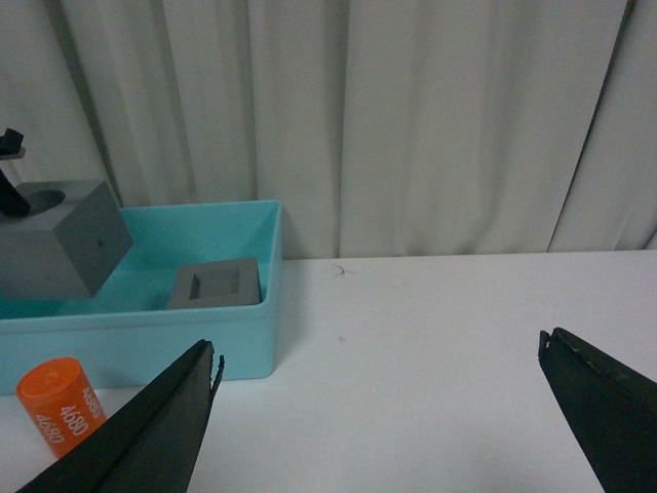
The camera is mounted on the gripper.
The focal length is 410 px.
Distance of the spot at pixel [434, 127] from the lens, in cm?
Relative to the camera, the spot at pixel [434, 127] sits at a depth of 51.6 cm.

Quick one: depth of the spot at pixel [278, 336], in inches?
The spot at pixel [278, 336] appears at a camera distance of 19.0 in.

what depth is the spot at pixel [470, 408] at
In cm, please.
Seen from the camera, the spot at pixel [470, 408] lies at a depth of 39.1 cm.

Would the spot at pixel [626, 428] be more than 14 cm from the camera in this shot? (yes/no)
no

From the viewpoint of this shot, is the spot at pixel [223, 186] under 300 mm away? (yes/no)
no

